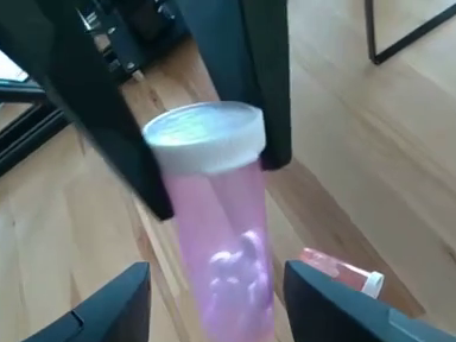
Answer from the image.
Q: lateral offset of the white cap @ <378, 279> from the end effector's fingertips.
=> right by 13.0 cm
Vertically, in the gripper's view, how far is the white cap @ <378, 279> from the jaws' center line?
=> down by 9.2 cm
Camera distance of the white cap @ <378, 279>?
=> around 28.2 cm
